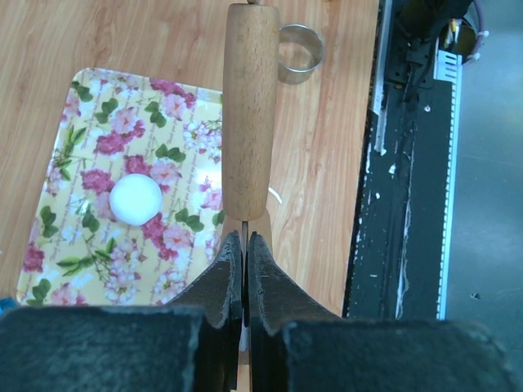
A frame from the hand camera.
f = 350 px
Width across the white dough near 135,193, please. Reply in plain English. A gripper closing on the white dough near 135,193 needs an opening of about 5.6 centimeters.
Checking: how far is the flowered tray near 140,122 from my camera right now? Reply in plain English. The range from the camera to the flowered tray near 140,122 is 44.2 centimeters.
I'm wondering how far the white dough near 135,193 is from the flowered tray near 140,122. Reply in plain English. The white dough near 135,193 lies at a distance from the flowered tray near 140,122 of about 10.2 centimeters.
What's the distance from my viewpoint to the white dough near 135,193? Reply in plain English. The camera is separated from the white dough near 135,193 by 39.5 centimeters.
